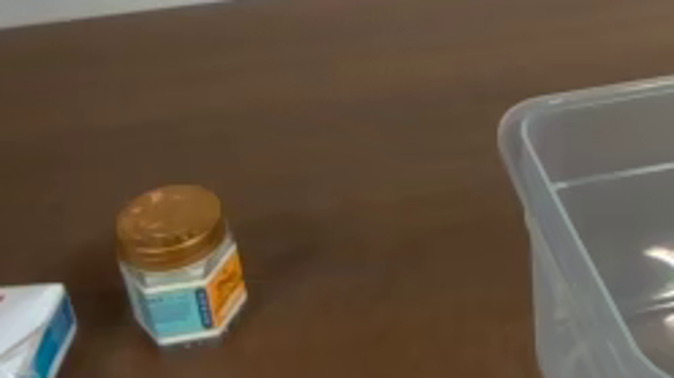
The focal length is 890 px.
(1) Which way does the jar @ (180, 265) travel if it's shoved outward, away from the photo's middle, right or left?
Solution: left
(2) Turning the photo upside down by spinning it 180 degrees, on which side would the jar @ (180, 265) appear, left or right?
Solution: right
